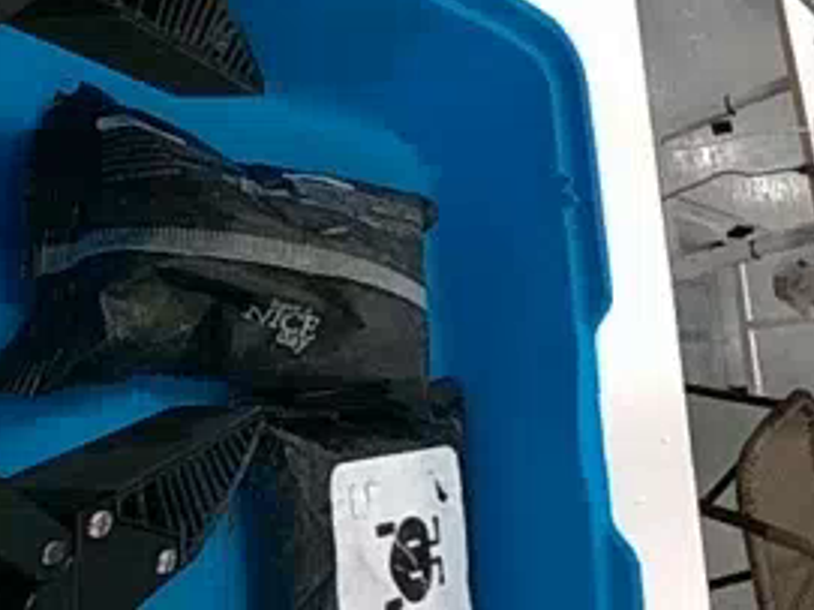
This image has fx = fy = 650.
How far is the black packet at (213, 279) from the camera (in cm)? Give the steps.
Physical span ≈ 11.5 cm
Edge pixels: (30, 235), (425, 330)
Span in pixels = √((425 - 30)² + (330 - 235)²) = 406 px
Depth = focal length · physical span / span in pixels = 650 · 11.5 / 406 = 18.4 cm
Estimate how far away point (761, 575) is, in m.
1.126
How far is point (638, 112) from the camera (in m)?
0.461
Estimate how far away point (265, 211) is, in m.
0.187
